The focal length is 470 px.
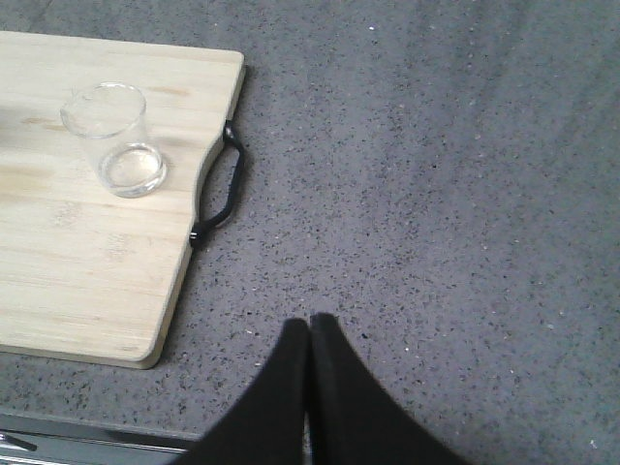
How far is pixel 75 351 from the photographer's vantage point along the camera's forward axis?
0.26 meters

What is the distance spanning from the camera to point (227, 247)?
0.32 meters

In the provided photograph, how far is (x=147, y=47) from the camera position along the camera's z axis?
1.368 ft

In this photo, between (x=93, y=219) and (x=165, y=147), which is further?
(x=165, y=147)

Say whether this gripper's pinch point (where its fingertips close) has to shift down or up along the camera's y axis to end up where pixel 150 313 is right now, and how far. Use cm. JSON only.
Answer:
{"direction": "down", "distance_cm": 2.1}

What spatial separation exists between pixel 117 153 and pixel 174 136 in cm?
6.8

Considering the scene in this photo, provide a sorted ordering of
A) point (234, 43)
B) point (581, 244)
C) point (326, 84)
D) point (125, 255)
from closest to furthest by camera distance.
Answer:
1. point (125, 255)
2. point (581, 244)
3. point (326, 84)
4. point (234, 43)

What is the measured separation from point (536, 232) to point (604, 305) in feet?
0.20

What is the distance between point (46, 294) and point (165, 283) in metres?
0.07

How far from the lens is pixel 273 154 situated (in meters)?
0.37

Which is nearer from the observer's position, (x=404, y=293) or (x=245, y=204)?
(x=404, y=293)

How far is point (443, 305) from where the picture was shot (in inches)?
11.81

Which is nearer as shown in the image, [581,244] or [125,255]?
[125,255]

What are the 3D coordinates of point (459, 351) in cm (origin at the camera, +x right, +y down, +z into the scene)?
(8.7, 7.7, 28.3)

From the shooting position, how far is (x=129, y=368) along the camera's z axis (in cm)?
27.5

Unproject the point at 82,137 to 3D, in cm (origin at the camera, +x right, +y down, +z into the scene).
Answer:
(-13.4, -4.9, 27.7)

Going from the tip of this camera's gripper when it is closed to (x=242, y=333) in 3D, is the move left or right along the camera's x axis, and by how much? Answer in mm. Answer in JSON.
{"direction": "left", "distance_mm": 44}

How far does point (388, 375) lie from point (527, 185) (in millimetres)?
183

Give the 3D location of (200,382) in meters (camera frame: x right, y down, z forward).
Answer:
(-0.064, 0.091, 0.270)

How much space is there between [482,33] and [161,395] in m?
0.42

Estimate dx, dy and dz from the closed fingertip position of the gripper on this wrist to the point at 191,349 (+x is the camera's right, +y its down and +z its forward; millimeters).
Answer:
(-73, 43, 164)

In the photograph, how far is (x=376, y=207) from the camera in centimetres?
34.3

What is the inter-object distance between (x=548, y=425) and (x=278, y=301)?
0.17 metres

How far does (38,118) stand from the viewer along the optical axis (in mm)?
369

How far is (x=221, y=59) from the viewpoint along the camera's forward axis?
408 millimetres

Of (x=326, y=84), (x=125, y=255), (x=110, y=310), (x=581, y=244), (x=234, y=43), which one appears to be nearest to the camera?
(x=110, y=310)

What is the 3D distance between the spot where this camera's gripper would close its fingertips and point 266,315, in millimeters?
181
